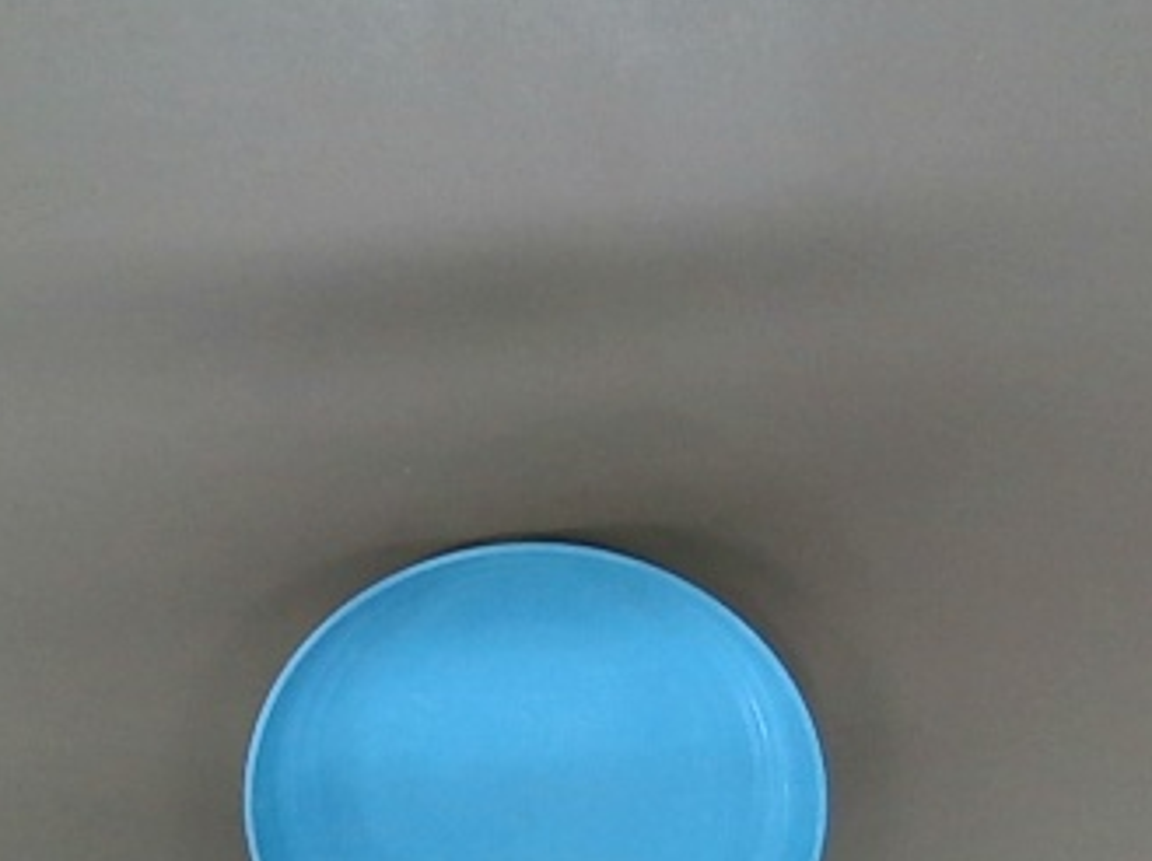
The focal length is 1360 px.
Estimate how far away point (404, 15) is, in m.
0.418
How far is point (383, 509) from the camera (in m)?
0.460
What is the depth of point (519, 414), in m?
0.451
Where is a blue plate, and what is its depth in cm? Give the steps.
Location: (537, 803)
Edges: (246, 801), (824, 801)
Span in pixels = 824 - 246 = 578 px
Actual span ~ 19.7 cm
Distance from the camera = focal length * actual span / span in pixels = 1360 * 19.7 / 578 = 46.4 cm
